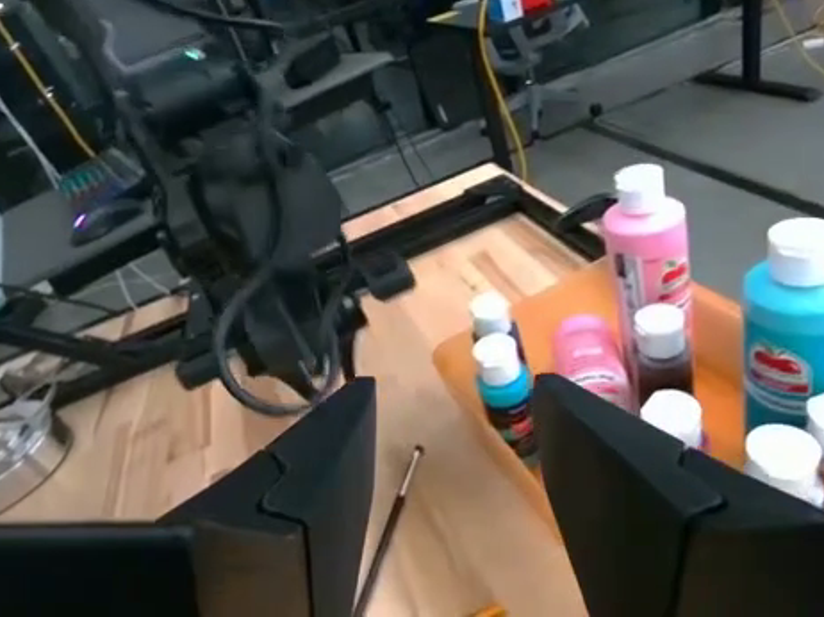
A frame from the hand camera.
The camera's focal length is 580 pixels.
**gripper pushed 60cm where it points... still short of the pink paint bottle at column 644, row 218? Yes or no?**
No.

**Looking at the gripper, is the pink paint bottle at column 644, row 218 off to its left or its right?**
Right.

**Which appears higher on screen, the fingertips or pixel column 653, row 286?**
Pixel column 653, row 286.

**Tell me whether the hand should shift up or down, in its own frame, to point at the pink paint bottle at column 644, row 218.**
Down.

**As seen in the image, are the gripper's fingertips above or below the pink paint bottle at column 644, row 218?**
Below.

